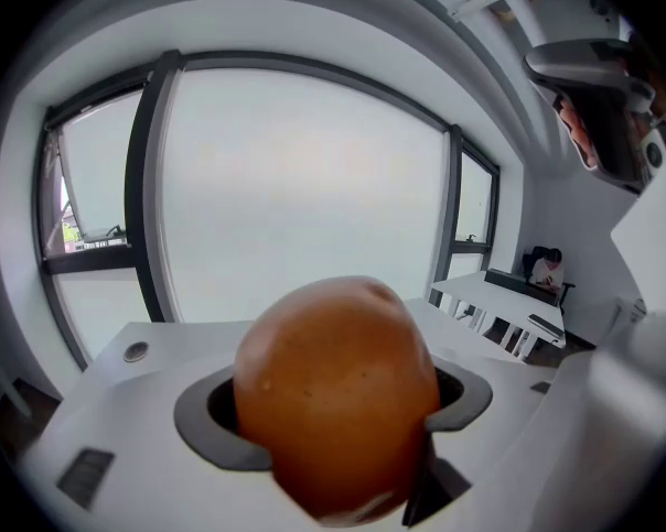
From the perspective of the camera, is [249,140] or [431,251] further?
[431,251]

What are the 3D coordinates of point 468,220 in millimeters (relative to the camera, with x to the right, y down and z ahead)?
(1142, -383, 1146)

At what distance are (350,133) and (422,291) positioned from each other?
1.17 m

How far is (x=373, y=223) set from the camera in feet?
2.81

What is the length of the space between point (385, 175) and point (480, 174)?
44.16 inches

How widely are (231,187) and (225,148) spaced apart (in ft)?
0.55

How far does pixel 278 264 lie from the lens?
0.74 meters

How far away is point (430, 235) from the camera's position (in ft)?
3.47

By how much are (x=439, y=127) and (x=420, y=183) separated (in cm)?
45.2

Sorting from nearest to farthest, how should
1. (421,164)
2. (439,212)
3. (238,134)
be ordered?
(238,134) < (421,164) < (439,212)

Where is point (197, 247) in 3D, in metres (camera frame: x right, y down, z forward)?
(-0.558, -0.076, 0.582)

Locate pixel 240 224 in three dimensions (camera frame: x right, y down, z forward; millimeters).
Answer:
(-379, -171, 628)

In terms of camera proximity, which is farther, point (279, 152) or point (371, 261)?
point (371, 261)

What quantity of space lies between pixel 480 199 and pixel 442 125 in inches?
31.89

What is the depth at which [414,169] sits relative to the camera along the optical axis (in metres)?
0.86

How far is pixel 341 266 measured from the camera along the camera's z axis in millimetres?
860

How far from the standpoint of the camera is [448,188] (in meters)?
0.95

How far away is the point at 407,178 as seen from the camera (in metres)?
0.86

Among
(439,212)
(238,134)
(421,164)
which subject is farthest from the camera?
(439,212)

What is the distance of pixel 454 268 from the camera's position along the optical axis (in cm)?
120.8

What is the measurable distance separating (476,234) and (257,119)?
185.5 centimetres

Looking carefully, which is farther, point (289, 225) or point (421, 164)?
point (421, 164)

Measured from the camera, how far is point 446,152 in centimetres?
88.7
